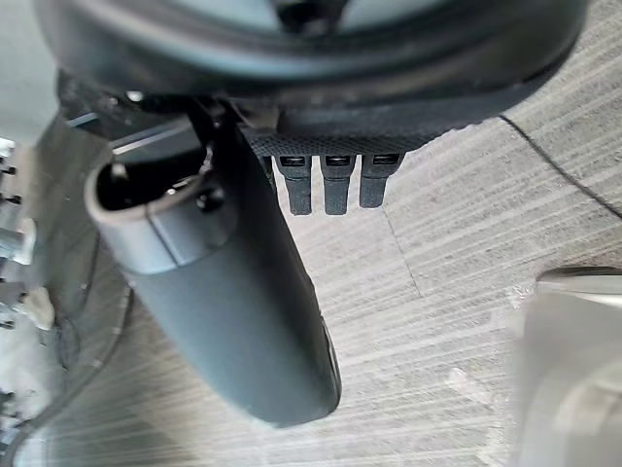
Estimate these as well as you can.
The point at x=327, y=450 has a depth from the camera of 69.9 cm.
The distance between the camera and the point at x=426, y=249 comes out to 61.1 cm.
From the viewpoint of this photo, the point at x=603, y=43 is 47.5 cm away.
The distance between the camera and the point at x=533, y=252 comes out to 51.3 cm.
